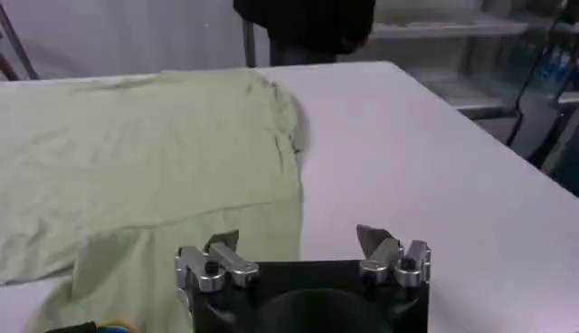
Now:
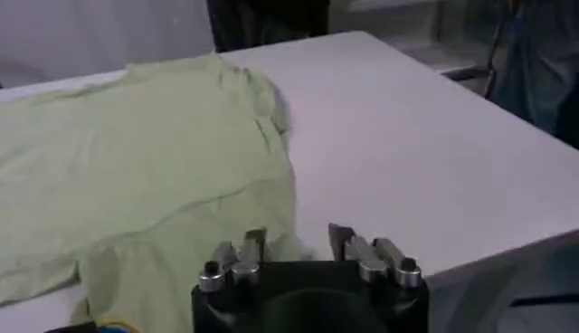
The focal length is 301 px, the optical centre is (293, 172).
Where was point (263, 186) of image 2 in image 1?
[272, 205]
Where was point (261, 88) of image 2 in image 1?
[284, 105]
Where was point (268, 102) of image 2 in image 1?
[288, 121]
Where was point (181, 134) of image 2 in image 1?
[200, 141]
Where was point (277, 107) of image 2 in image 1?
[296, 126]
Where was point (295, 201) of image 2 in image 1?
[301, 224]
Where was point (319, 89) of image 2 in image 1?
[341, 113]
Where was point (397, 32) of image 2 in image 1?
[426, 63]
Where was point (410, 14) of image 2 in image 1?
[440, 48]
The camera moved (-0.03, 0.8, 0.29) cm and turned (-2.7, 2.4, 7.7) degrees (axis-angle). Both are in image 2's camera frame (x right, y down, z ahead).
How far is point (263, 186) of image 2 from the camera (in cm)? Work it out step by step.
Same point in image 1: (272, 205)
Lens distortion: small
Corrected for the turn = (272, 205) rotated by (2.7, -2.4, -7.7) degrees = (263, 194)
Parallax in y = 194 - 186 = 8 px, too small to triangulate
Depth ≈ 31.5 cm
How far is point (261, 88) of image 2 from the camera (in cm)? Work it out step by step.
Same point in image 1: (284, 105)
Lens distortion: small
Corrected for the turn = (284, 105) rotated by (2.7, -2.4, -7.7) degrees = (261, 92)
Parallax in y = 92 - 88 = 4 px, too small to triangulate
Depth ≈ 48.4 cm
